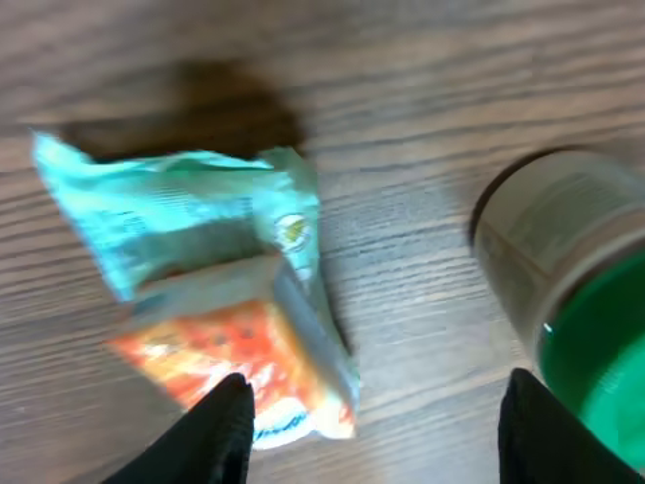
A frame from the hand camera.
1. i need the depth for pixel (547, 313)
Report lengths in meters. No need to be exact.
Along the camera's viewing axis, pixel (547, 313) is 0.11m out.
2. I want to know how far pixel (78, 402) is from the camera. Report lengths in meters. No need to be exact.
Relative to the camera, pixel (78, 402) sits at a depth of 0.21m.
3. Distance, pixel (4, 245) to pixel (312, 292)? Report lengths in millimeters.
Pixel (312, 292) lies at a distance from pixel (4, 245) of about 111mm.
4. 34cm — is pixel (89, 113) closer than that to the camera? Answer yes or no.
yes
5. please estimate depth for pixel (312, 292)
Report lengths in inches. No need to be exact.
From the viewpoint of this photo, pixel (312, 292) is 6in away.
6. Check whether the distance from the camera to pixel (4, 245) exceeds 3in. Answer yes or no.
yes
